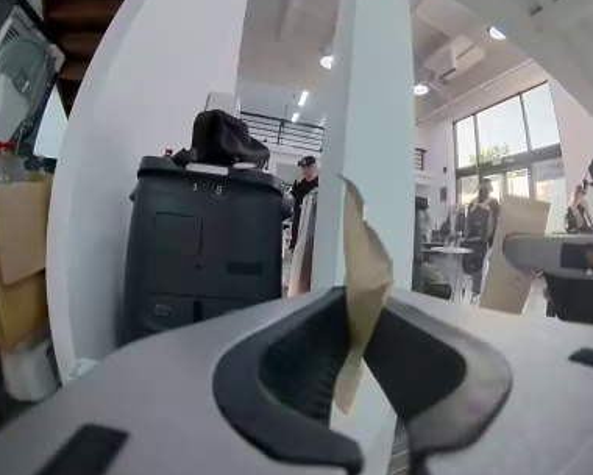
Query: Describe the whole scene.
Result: A gripper with dark, curved jaws is in the foreground, with a torn-looking tan piece between them. Behind it are a large black bin with a black bag on top, cardboard boxes on the left and a white pillar. Farther back, a few people are in a bright room with tall windows and ceiling lights.
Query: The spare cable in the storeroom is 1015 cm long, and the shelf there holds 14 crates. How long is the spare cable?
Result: The spare cable is 1015 cm long.
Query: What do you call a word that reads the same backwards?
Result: A palindrome
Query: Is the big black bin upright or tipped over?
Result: The big black bin is standing upright.
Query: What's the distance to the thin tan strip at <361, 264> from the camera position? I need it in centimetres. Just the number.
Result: 9.9
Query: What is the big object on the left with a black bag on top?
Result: It is a large black plastic bin or container.
